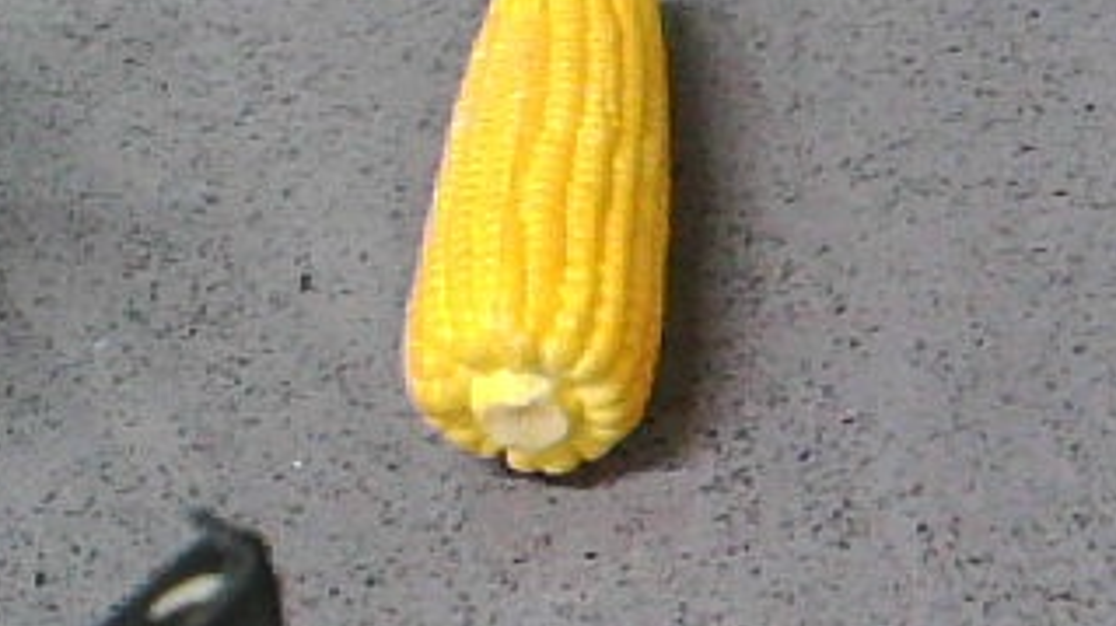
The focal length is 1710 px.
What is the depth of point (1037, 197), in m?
0.401
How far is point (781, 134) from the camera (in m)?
0.428
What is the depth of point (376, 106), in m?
0.456
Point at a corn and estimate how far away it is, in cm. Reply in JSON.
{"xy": [533, 323], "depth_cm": 32.8}
